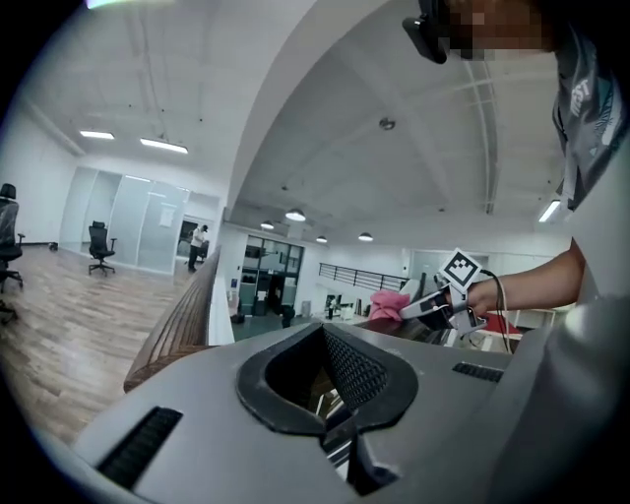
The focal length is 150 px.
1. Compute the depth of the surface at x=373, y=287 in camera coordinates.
It's 662.0 centimetres away.
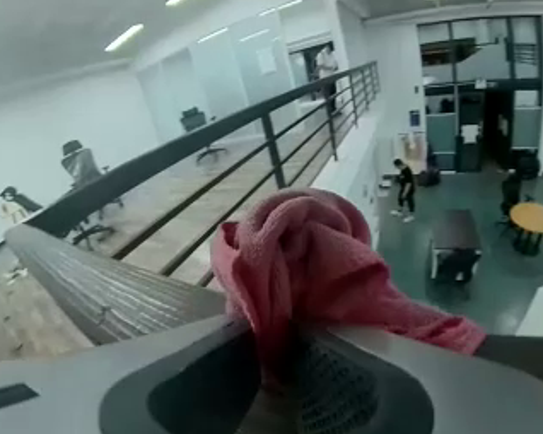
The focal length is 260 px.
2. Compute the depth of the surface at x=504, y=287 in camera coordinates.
It's 357.1 centimetres away.
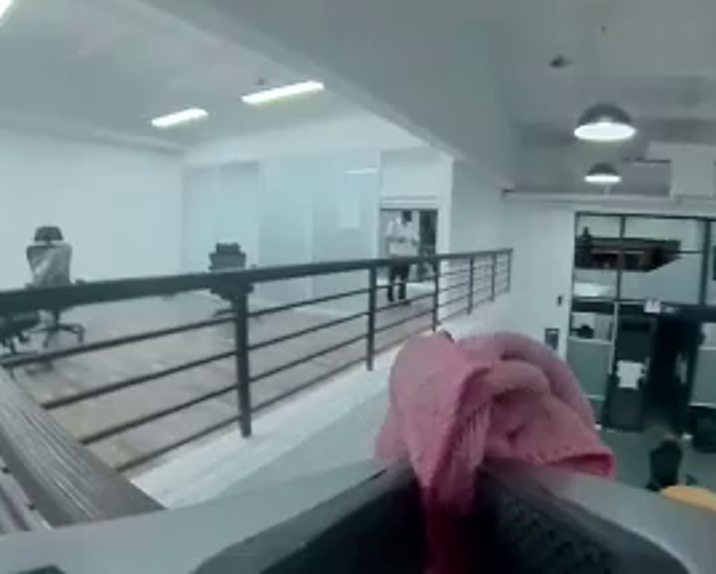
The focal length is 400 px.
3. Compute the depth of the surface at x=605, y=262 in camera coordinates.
It's 682.8 centimetres away.
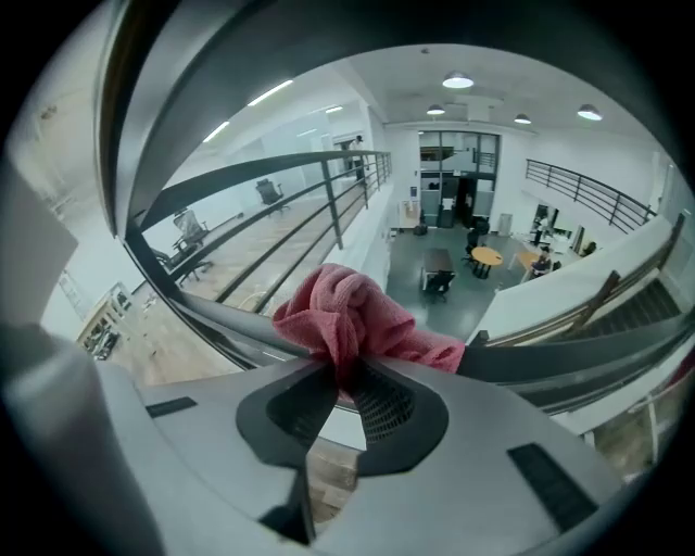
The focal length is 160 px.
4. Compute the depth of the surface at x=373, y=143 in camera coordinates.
It's 343.4 centimetres away.
